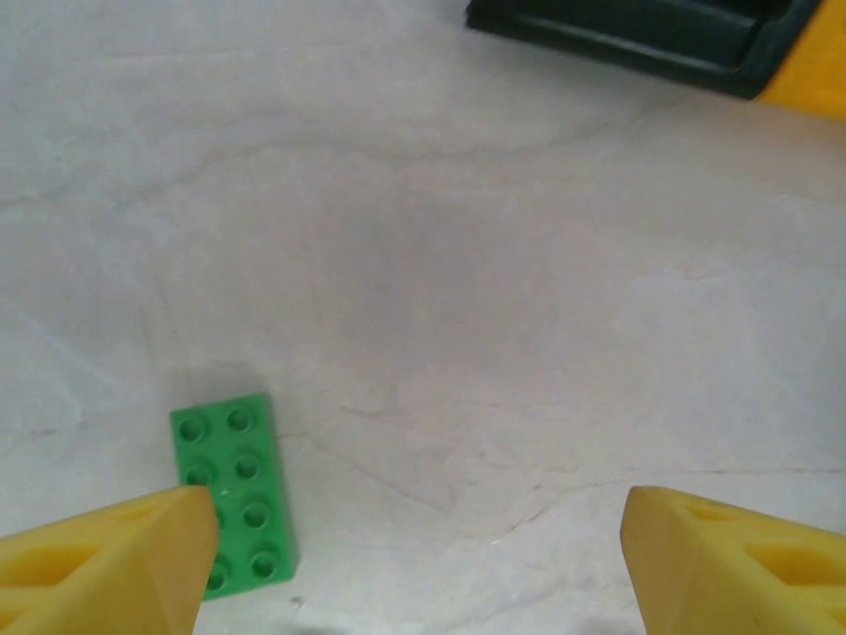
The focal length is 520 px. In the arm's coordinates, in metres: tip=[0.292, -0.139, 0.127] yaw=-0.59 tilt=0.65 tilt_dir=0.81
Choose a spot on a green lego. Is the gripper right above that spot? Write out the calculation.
Green lego: at (225, 439)
Where the gripper would land: (381, 464)
Error right in the image ≈ -0.054 m
Error up in the image ≈ 0.011 m
Image right, in the arm's axes = (cos(yaw), sin(yaw)) = (cos(-0.59), sin(-0.59)) = (0.831, -0.556)
Image up, in the arm's axes = (-sin(yaw), cos(yaw)) = (0.556, 0.831)
Move = error right · image right + error up · image up = -0.054 · (0.831, -0.556) + 0.011 · (0.556, 0.831) = (-0.039, 0.039) m
Goal = tip + move = (0.292, -0.139) + (-0.039, 0.039) = (0.253, -0.100) m
Distance to move = √((-0.039)² + 0.039²) = 0.055 m
Lined up (within 0.02 m)? 0.055 ≥ 0.02, so no
